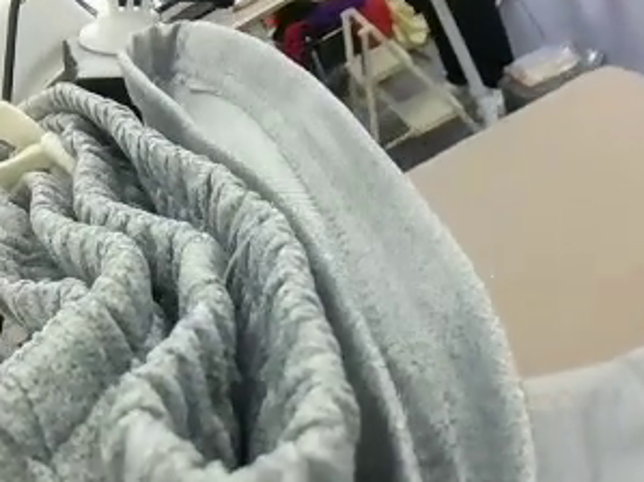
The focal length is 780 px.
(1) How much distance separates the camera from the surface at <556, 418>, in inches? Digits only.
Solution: 17.0
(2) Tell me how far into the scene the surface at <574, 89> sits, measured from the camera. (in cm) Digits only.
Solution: 76.2
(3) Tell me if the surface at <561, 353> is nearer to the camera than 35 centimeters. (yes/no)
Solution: No
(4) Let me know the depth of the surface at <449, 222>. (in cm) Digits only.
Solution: 66.6
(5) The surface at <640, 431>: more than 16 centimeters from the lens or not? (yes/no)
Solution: Yes
